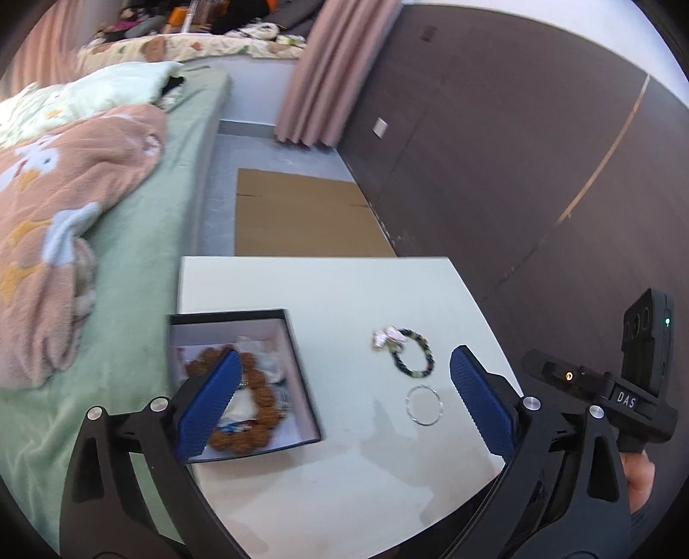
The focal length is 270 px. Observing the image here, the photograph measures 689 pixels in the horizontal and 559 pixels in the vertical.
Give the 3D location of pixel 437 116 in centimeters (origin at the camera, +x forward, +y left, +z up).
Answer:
(91.1, -38.5, 66.2)

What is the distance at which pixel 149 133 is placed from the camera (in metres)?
0.352

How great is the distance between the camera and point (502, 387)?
0.075 meters

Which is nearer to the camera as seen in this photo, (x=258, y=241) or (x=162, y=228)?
(x=162, y=228)

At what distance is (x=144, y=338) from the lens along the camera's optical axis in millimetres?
207

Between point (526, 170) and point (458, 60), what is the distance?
59.9 centimetres

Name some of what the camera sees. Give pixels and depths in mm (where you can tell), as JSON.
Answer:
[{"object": "white butterfly charm", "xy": [390, 335], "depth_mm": 314}, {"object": "brown bead bracelet", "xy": [258, 382]}, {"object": "green sheet", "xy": [142, 241], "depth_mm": 272}, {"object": "open black box", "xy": [301, 378], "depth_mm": 194}, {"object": "dark panelled wall", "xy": [495, 172], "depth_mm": 714}, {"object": "white table", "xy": [327, 292], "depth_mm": 332}]

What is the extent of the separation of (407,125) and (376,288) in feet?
3.447

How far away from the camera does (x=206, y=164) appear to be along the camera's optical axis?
73.2 centimetres

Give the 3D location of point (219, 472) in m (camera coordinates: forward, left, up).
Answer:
(0.158, 0.105, -0.167)

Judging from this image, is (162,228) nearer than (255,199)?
Yes

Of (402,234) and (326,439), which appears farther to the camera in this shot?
(402,234)

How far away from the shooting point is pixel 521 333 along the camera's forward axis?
2.119ft

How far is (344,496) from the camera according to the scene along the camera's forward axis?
0.180 meters

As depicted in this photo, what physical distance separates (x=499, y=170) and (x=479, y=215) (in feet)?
0.559

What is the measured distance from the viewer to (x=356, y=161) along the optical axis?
58.98 inches

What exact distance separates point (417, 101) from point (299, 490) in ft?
4.432

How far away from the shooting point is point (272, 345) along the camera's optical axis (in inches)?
9.81
